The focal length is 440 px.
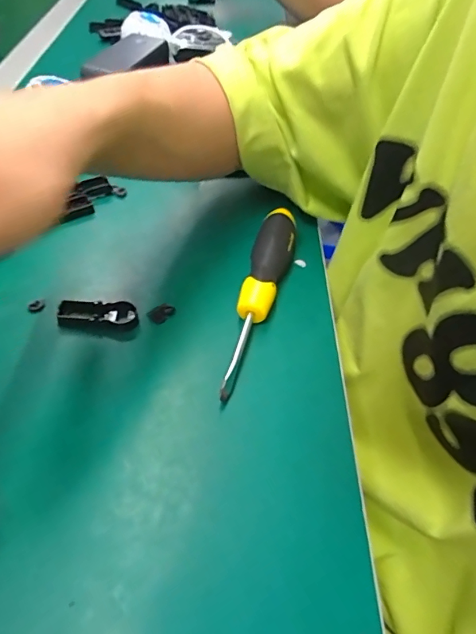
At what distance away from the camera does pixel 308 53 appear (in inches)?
11.62

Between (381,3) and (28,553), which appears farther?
(381,3)

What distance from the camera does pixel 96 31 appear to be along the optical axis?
660mm

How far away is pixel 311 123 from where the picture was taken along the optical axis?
12.57 inches

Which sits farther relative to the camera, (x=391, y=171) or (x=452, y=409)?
(x=391, y=171)

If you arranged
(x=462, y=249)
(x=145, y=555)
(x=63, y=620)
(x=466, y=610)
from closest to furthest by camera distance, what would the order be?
(x=63, y=620)
(x=145, y=555)
(x=462, y=249)
(x=466, y=610)

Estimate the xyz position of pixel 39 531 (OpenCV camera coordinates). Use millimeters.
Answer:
(-102, 111, 229)

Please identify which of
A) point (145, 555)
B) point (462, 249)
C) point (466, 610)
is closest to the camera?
point (145, 555)

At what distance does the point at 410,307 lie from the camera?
0.317 metres

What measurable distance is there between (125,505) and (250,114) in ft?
0.882

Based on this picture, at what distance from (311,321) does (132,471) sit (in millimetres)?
166

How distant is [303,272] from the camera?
37.6 cm

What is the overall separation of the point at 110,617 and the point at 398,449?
0.228 meters

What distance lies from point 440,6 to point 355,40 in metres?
0.051

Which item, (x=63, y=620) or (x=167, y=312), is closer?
(x=63, y=620)

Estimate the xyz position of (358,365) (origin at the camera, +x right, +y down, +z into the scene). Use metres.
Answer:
(0.097, 0.039, 0.359)

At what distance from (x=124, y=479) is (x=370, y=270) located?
216 mm

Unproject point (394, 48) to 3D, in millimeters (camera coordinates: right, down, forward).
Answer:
(93, -161, 265)

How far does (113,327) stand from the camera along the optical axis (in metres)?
0.312

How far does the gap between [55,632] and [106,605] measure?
23 mm

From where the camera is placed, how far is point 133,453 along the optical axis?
0.873 feet

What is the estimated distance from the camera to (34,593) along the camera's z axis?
0.680ft

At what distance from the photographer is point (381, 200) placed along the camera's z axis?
322mm
